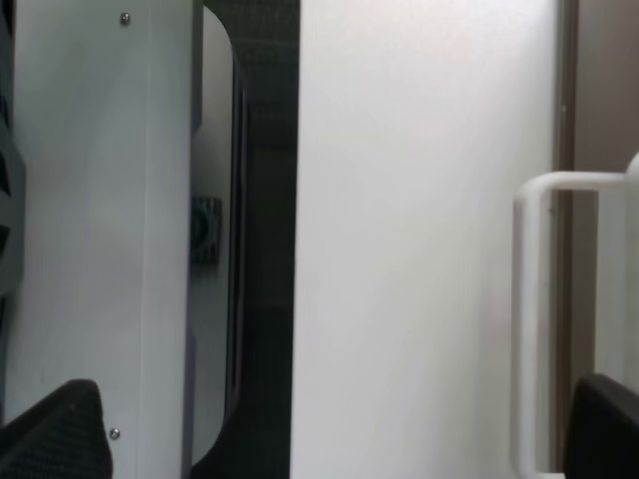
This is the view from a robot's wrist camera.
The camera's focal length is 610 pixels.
Pixel (x=65, y=124) closer than pixel (x=268, y=342)? Format: JSON Answer: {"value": true}
camera to pixel (x=263, y=269) distance pls
(in millimeters) Format: JSON Answer: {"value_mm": 722}
What's the camera depth reading for pixel (x=77, y=234), in millimeters? Format: JSON Answer: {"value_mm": 263}
Say whether pixel (x=320, y=429) is located less than 500 millimetres from the camera that shot this. Format: JSON Answer: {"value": true}
Work out how far pixel (x=483, y=285) is from the camera's viewpoint. (in millimeters) Format: JSON Answer: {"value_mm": 255}
Camera distance of pixel (x=424, y=94), in millimeters? Format: JSON Answer: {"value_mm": 256}
I need the actual distance from pixel (x=65, y=124) to pixel (x=268, y=342), not the on-screen one. (in millimeters) Format: JSON Answer: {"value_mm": 486}
